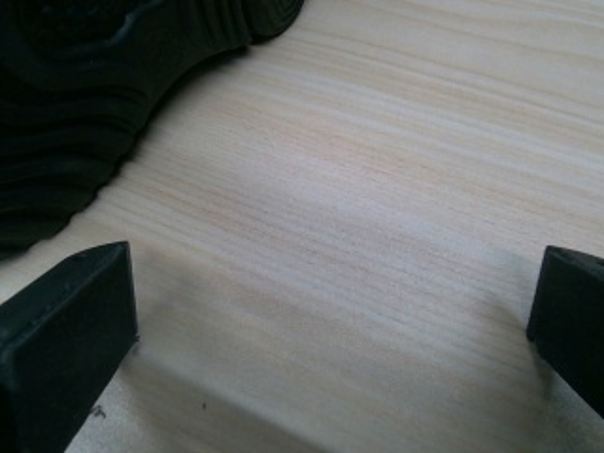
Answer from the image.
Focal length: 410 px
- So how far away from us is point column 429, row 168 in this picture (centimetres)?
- 12.0 cm
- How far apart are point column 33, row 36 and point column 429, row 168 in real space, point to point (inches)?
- 4.0 in
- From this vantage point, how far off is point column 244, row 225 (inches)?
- 4.4 in
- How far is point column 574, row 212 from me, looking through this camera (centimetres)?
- 11.5 cm
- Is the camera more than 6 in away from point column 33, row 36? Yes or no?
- no
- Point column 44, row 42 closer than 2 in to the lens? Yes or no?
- no
